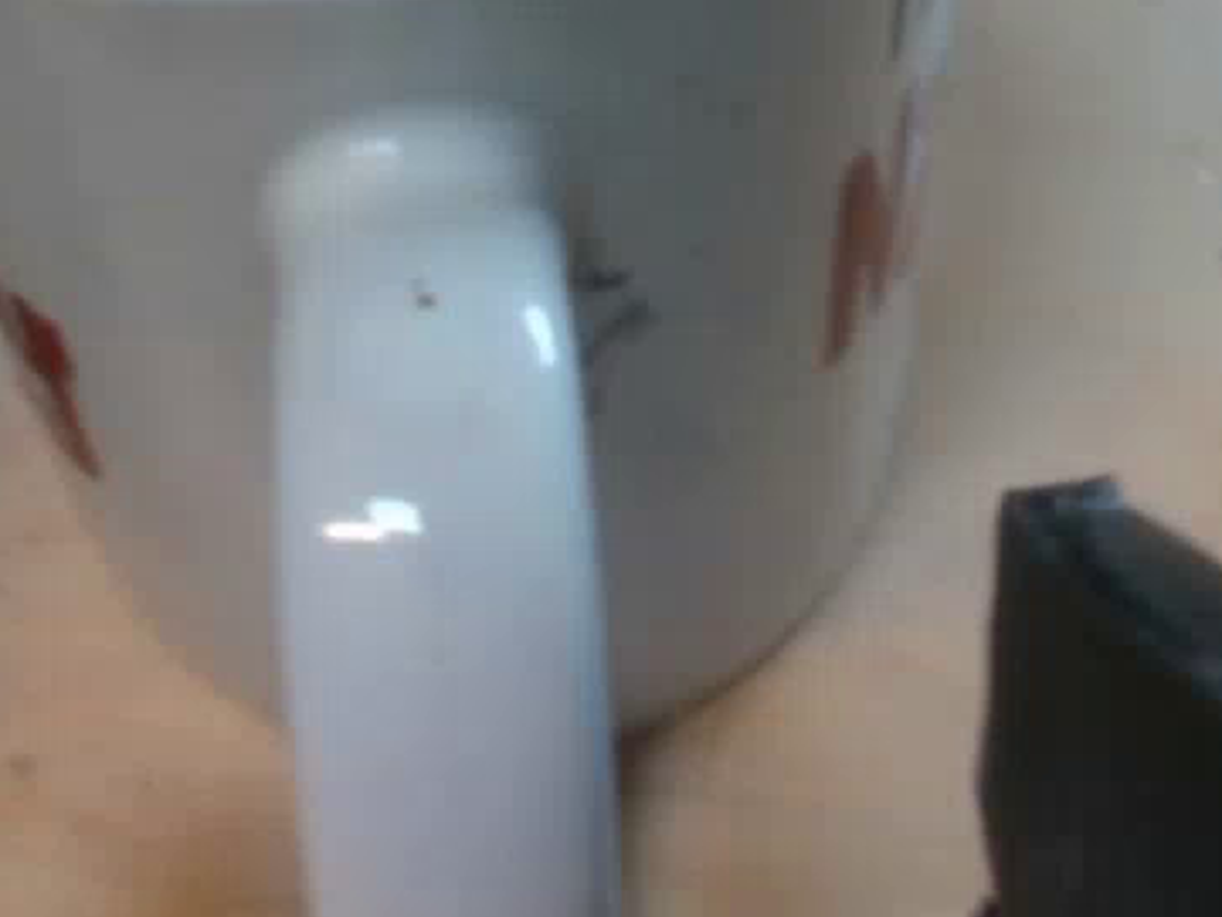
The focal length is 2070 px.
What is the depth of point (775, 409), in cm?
15.5
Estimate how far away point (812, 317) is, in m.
0.150
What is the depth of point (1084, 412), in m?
0.199
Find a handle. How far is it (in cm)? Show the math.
Location: (436, 541)
Endpoints: (278, 570), (593, 548)
Size in pixels = √((593 − 278)² + (570 − 548)²) = 316 px
True size ≈ 1.6 cm
Depth = focal length × true size / size in pixels = 2070 × 1.6 / 316 = 10.5 cm
